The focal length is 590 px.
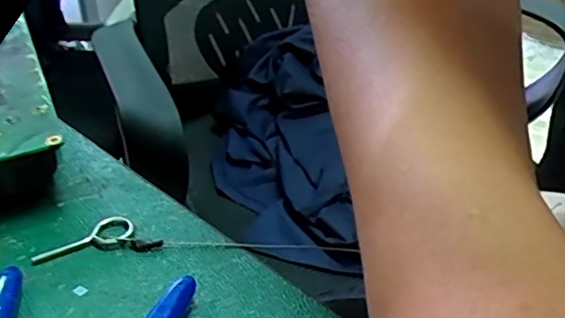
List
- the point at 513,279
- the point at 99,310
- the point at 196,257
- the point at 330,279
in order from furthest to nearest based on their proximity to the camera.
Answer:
1. the point at 330,279
2. the point at 196,257
3. the point at 99,310
4. the point at 513,279

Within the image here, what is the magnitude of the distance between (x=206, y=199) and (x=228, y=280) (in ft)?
1.747

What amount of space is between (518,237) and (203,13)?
0.842 meters

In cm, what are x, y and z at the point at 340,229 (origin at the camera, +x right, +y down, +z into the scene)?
(6.4, 7.8, 65.5)

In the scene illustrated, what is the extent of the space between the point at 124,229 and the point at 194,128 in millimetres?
667

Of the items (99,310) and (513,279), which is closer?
(513,279)

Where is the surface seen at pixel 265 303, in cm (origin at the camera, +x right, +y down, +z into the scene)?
(-0.7, 5.7, 23.4)

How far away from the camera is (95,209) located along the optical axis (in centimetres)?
28.5

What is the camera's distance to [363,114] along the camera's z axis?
0.545ft

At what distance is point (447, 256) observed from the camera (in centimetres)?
11.7

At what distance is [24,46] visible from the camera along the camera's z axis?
0.360 m

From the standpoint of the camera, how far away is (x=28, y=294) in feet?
0.782

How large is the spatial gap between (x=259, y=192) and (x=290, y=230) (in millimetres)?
95

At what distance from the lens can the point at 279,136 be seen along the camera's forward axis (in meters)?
0.839

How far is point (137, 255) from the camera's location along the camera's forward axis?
0.843 feet

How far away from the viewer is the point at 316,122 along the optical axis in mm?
836

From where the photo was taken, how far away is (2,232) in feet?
0.888

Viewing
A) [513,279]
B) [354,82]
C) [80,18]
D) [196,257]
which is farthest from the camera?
[80,18]

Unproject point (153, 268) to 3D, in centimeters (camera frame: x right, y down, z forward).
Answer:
(-5.5, 4.7, 25.0)

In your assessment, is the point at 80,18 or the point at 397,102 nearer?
the point at 397,102

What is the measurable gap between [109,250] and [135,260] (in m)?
0.013

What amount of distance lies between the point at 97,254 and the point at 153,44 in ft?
2.215

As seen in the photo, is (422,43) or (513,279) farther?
(422,43)
